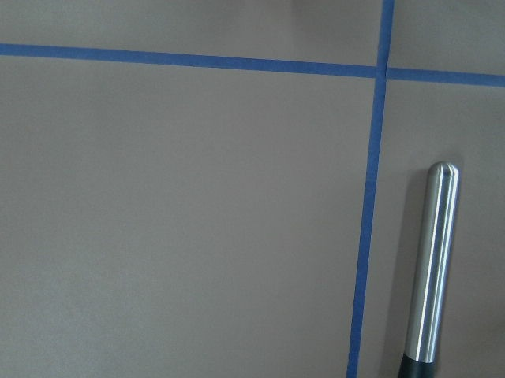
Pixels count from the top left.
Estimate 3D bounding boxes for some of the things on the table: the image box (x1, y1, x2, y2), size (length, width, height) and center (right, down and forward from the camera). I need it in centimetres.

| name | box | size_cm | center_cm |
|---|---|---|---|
| silver metal rod | [405, 162, 459, 363] | [17.2, 2.7, 1.8] | [15.4, 6.4, 31.9] |

